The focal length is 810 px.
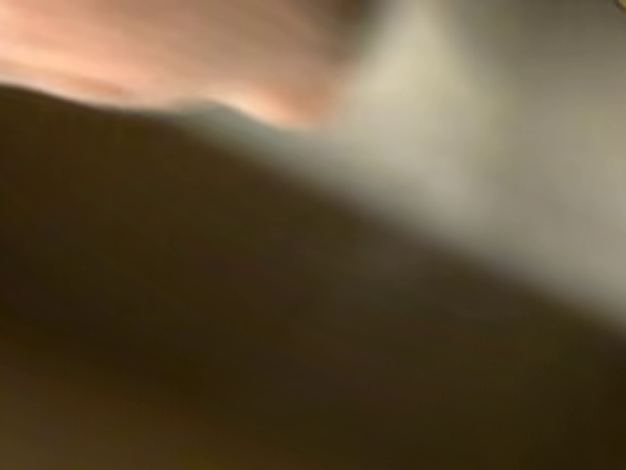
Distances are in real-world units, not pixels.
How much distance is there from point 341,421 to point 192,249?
0.172 ft

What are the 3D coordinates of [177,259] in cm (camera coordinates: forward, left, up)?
(18.4, 3.0, -0.6)

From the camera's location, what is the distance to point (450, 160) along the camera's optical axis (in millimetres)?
170

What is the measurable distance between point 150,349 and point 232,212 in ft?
0.125

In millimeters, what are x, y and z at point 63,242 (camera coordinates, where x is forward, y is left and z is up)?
(186, 56, -2)

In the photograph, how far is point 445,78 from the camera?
0.548ft

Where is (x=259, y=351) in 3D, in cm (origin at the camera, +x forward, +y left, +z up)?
(18.6, 1.2, -2.7)

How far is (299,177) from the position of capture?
176 mm

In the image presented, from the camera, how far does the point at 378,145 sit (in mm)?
172

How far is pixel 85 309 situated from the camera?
0.188m

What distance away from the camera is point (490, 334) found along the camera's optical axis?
17.7 cm

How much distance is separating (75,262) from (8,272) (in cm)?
1.6

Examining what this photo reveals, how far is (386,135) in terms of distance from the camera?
0.171 meters

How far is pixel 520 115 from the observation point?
16.6cm

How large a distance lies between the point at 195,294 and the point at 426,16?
3.10 inches

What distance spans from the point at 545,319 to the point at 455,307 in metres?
0.020

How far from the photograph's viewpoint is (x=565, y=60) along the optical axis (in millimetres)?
163

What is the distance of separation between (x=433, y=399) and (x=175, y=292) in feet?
0.210

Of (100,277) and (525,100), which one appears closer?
(525,100)
